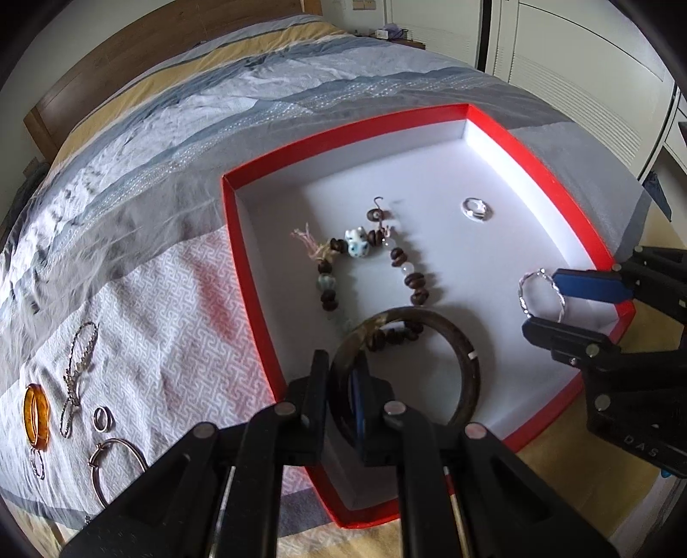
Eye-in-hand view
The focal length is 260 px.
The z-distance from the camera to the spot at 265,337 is 110 millimetres.
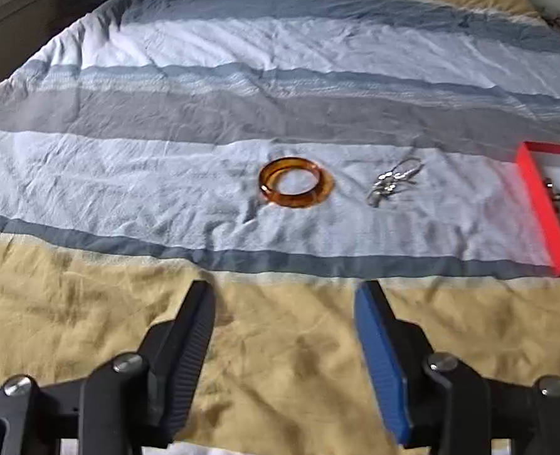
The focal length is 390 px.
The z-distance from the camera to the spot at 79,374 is 281 millimetres.
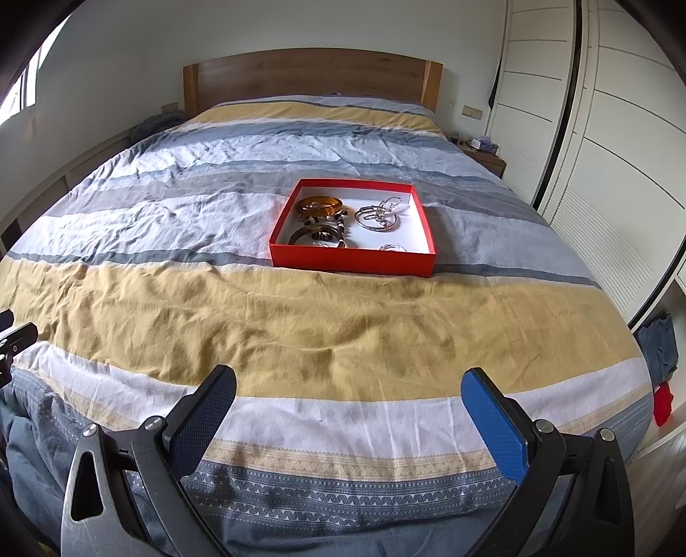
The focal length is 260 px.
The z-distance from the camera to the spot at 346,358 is 241 millimetres.
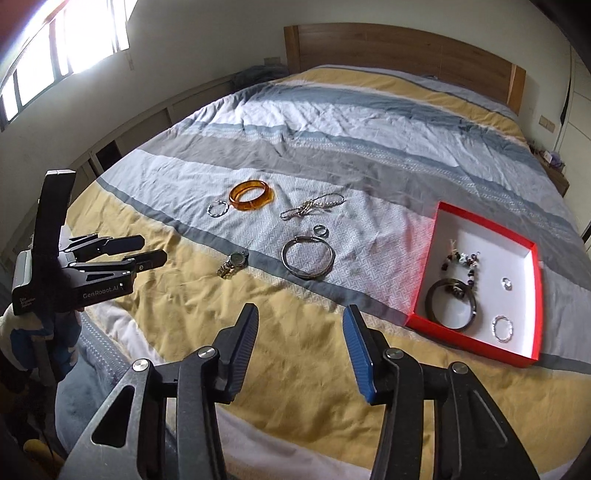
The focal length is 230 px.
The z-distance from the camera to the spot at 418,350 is 211 millimetres.
